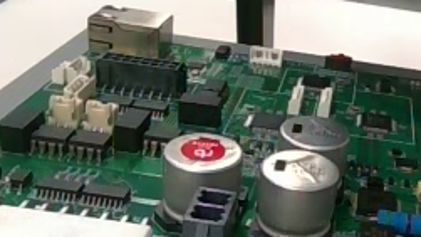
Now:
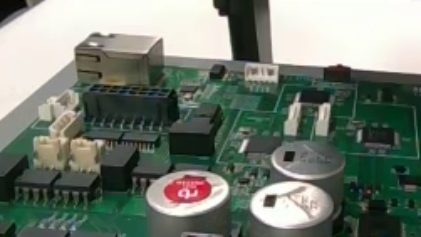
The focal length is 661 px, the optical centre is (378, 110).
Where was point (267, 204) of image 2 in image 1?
[277, 167]
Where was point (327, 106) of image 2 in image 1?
[329, 91]
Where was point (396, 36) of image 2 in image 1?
[389, 43]
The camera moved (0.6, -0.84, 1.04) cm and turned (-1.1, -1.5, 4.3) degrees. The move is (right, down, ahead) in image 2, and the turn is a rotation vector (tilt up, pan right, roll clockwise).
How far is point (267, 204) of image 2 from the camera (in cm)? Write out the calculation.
In image 1: (277, 167)
Lens distortion: small
With the camera's turn undone = (277, 167) rotated by (1.1, 1.5, -4.3) degrees = (299, 161)
Disparity in y = 161 - 204 = -43 px
Pixels from centre = 161 - 110 = 51 px
Depth = (focal length · move down - pixels from centre · move ahead) / disparity = (661 · (-0.84) - 51 · 1.04) / (-43) = (-555.24 - 53.04) / (-43) = -608.28 / (-43) = 14.1 cm
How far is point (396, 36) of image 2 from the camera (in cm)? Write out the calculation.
In image 1: (389, 43)
Lens distortion: small
With the camera's turn undone = (389, 43) rotated by (1.1, 1.5, -4.3) degrees = (401, 29)
Disparity in y = 29 - 36 = -7 px, too small to triangulate
Estimated depth ≈ 71.7 cm
